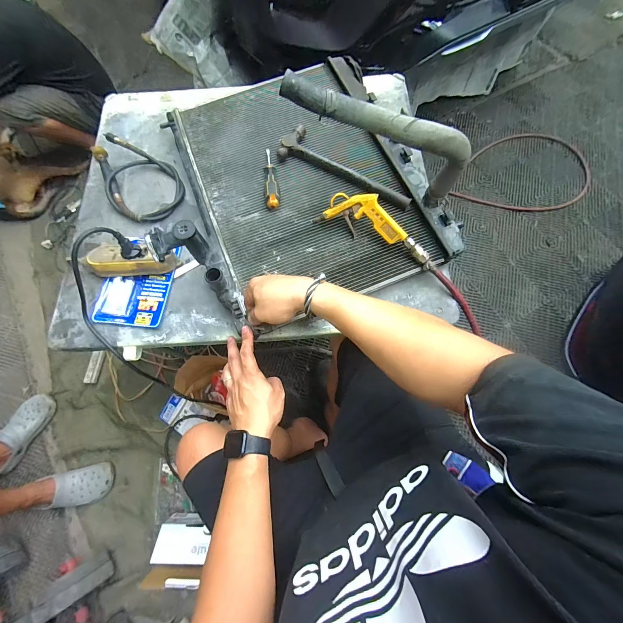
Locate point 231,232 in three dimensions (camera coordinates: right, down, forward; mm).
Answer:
(-154, -152, 567)

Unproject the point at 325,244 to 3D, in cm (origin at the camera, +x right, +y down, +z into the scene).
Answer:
(2.7, -12.8, 56.3)

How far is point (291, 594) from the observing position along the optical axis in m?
0.33

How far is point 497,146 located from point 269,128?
1395mm

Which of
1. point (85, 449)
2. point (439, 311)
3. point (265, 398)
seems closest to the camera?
point (265, 398)

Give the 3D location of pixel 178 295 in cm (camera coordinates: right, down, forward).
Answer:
(-26.1, -3.2, 57.8)

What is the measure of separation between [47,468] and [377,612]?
4.508 ft

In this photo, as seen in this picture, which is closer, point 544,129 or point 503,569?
point 503,569

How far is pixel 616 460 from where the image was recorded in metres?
0.19

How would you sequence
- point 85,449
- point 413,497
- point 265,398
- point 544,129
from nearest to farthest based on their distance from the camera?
point 413,497 → point 265,398 → point 85,449 → point 544,129

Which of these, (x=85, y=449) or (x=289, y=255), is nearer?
(x=289, y=255)

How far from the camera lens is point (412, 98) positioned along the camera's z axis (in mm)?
1441

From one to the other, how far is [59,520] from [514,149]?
95.54 inches

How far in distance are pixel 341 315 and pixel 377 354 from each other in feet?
0.22

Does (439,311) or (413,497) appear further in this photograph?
(439,311)

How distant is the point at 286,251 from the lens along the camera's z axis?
1.838 ft

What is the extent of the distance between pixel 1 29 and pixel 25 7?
0.12 meters

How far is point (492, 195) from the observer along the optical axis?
138.0 cm

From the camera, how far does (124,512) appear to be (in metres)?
1.01

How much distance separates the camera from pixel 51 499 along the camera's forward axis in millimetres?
973

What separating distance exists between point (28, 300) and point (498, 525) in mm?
1783

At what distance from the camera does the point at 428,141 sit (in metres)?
0.45

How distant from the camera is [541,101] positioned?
158.6 cm
